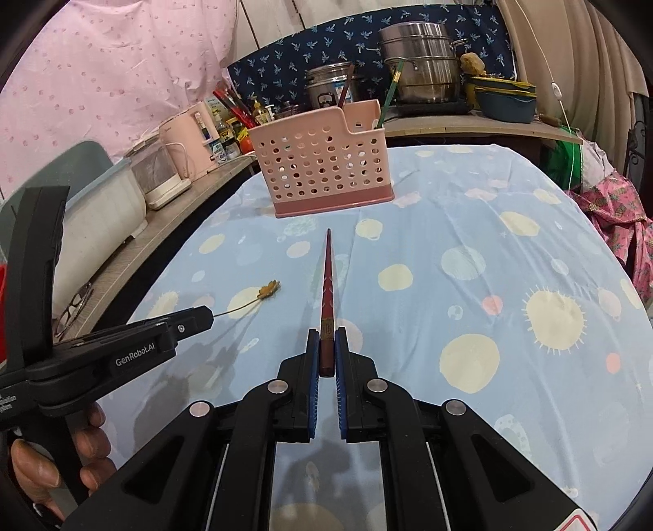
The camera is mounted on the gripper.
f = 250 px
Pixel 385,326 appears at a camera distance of 19.9 cm.
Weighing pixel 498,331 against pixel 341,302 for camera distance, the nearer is pixel 498,331.
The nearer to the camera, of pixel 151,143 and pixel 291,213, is pixel 291,213.
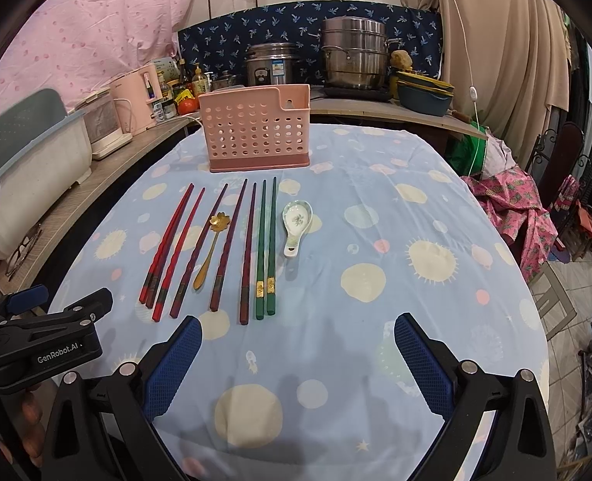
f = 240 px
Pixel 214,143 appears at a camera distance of 38.1 cm.
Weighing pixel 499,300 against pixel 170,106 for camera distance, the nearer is pixel 499,300.
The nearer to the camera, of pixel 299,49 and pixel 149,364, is pixel 149,364.
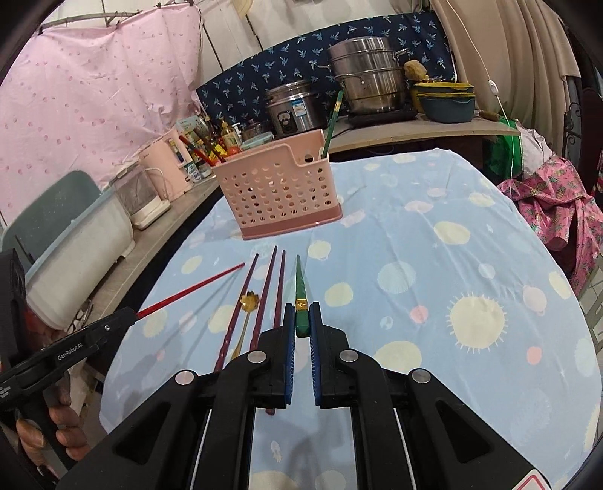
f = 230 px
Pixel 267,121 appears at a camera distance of 113.0 cm.
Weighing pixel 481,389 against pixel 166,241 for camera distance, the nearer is pixel 481,389.
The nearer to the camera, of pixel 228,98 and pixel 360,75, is pixel 360,75.
